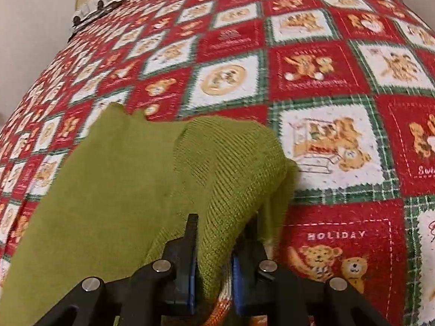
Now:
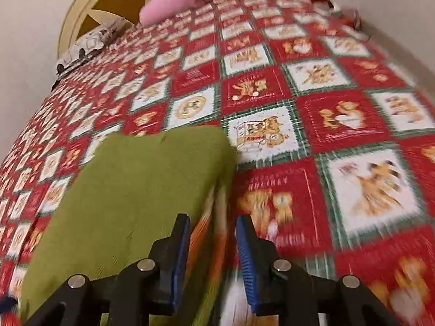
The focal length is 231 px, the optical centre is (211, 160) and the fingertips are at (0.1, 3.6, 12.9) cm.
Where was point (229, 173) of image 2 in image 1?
[280, 202]
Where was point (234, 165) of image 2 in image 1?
[289, 190]
